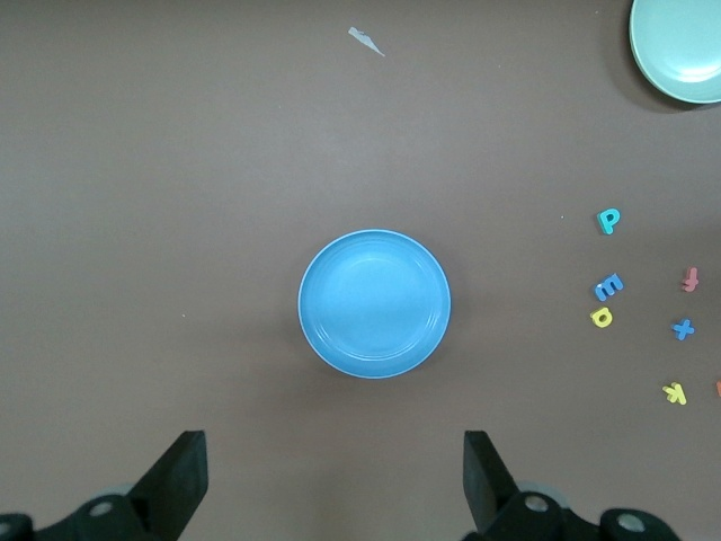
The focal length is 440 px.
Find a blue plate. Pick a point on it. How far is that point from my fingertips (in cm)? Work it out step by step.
Where the fingertips would meet: pixel (336, 440), depth ≈ 16.4 cm
Blue plate: pixel (374, 298), depth ≈ 58.1 cm
Ahead = object depth - fingertip depth = 58.1 - 16.4 = 41.7 cm
Right of the fingertips ≈ 2.4 cm
Down from the fingertips ≈ -3.2 cm
Straight-line distance = √(ahead² + right² + down²) = √(41.7² + 2.4² + (-3.2)²) = 41.9 cm
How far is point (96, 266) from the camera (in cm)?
57.4
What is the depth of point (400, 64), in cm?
55.0
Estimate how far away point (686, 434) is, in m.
0.626
